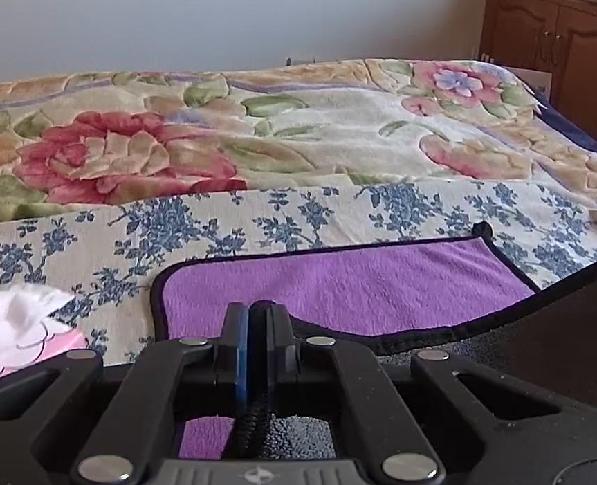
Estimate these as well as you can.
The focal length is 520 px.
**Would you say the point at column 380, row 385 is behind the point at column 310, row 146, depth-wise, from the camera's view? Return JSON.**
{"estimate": false}

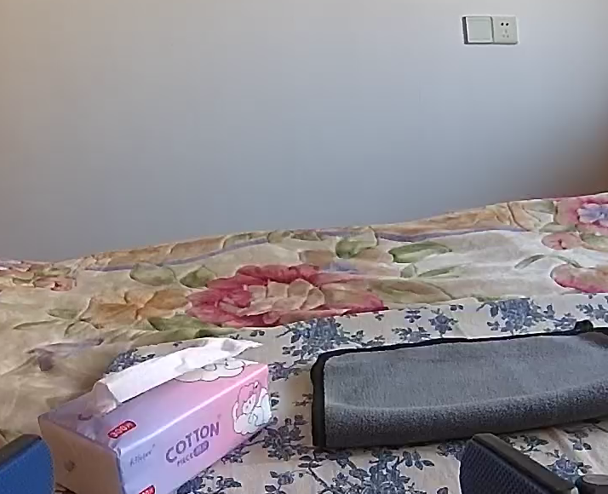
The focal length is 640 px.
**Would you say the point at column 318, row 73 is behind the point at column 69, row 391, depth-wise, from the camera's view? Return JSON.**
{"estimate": true}

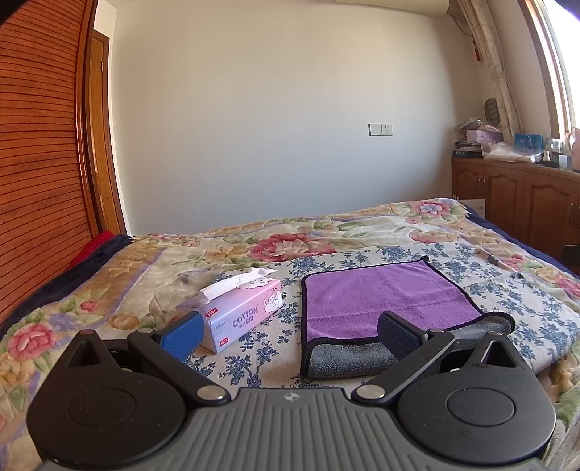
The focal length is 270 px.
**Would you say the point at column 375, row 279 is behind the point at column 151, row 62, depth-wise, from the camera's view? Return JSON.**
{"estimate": false}

